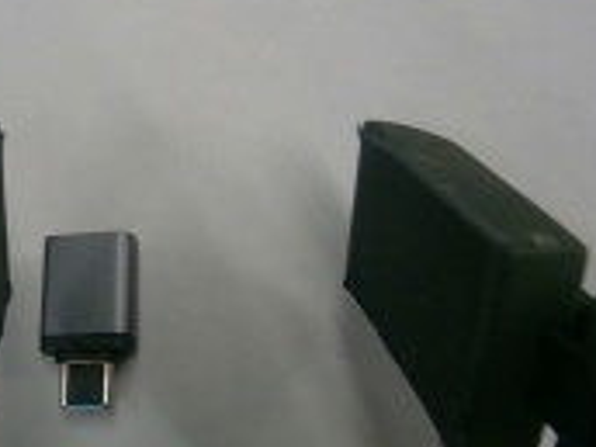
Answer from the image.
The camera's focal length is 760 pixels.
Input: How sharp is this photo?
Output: It is rather soft and grainy, with little fine detail visible.
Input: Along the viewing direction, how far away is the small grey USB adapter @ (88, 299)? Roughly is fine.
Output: 4 inches from the camera.
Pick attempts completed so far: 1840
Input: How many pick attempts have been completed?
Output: 1840 pick attempts
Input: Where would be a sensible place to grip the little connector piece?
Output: By the sides of its grey body
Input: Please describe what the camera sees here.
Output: A small grey adapter with a metal USB-C style plug lies on a plain, pale grey surface. A dark gripper finger reaches in from the right, and a thin sliver of another dark shape shows at the left edge.
